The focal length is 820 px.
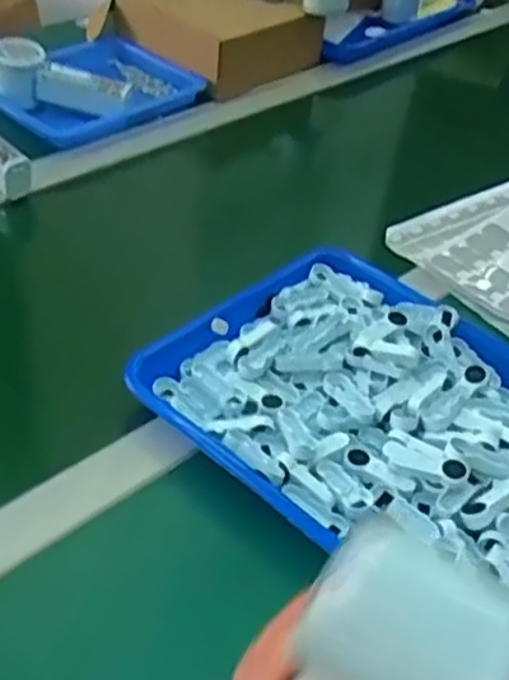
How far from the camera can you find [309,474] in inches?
21.14

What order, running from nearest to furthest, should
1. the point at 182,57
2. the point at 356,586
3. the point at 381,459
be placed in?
the point at 356,586 → the point at 381,459 → the point at 182,57

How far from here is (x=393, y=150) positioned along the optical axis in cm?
141.9

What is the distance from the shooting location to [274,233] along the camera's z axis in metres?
1.21

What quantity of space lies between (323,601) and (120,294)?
0.93 m

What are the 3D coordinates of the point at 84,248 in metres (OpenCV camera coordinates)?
(-0.227, -0.121, 1.089)

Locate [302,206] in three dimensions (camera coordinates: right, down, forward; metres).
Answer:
(0.069, -0.193, 1.197)

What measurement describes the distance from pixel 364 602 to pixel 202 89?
70.9 cm

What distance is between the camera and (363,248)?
53.14 inches

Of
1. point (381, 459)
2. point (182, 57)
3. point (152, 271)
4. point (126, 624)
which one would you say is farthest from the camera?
point (152, 271)

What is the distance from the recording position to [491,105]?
5.052 ft

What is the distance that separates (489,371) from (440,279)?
0.407ft

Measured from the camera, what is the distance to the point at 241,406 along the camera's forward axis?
57.2 cm

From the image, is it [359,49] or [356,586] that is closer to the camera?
[356,586]

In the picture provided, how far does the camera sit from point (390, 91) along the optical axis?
4.077 feet

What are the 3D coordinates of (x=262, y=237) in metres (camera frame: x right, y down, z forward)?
(0.012, -0.149, 1.199)

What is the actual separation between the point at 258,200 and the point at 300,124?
0.446ft

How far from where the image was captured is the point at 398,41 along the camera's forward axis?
1.16 m

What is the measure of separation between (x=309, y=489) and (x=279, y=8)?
2.064 feet

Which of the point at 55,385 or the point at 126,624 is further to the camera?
the point at 55,385

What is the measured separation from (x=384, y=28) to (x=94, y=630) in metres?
0.92

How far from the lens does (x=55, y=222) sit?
1.04 m

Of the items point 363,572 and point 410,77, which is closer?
point 363,572
